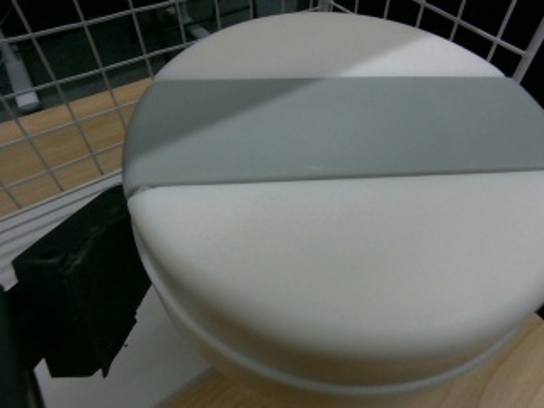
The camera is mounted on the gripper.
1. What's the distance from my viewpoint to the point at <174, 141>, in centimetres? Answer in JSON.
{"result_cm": 6.6}
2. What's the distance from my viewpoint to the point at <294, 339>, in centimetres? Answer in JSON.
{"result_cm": 5.0}
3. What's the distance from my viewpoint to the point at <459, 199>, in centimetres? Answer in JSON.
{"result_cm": 5.9}
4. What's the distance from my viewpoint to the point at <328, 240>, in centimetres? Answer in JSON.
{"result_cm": 5.5}
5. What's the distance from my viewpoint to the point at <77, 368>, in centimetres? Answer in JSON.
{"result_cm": 7.1}
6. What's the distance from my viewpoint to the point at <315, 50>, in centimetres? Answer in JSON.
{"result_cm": 8.0}
